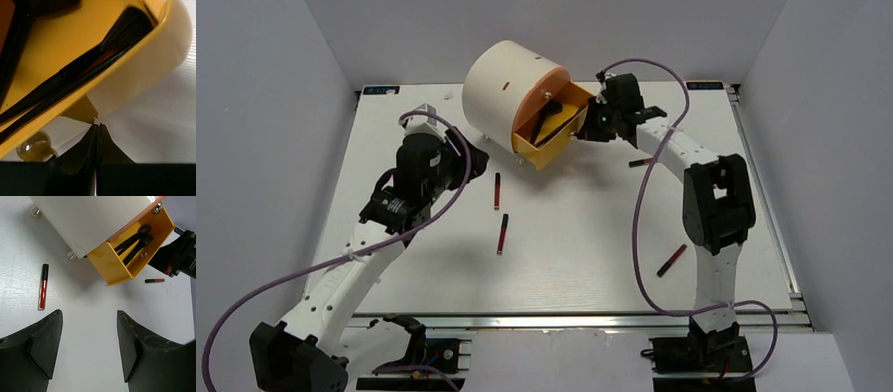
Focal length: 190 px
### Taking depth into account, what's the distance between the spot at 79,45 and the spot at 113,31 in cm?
around 4cm

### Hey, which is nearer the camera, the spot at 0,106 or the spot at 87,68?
the spot at 87,68

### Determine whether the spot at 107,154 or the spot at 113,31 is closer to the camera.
the spot at 107,154

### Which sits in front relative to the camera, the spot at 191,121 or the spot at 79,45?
the spot at 79,45

